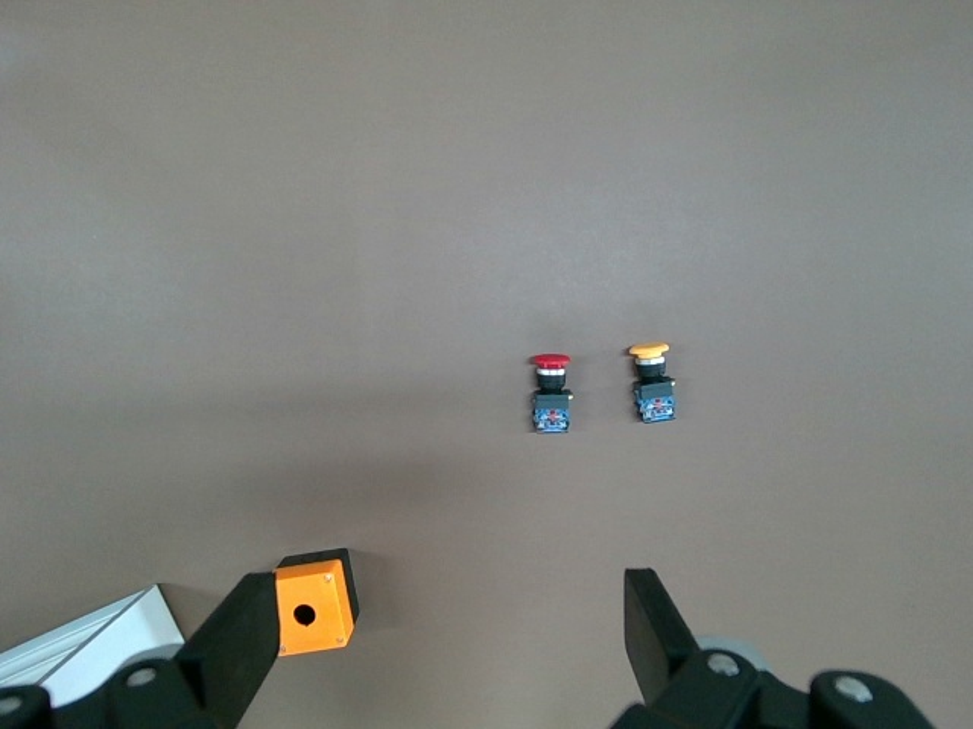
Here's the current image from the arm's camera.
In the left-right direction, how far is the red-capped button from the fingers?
right 70 mm

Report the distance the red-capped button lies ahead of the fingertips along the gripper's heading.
428 mm

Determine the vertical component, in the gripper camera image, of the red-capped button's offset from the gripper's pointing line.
up 17 mm

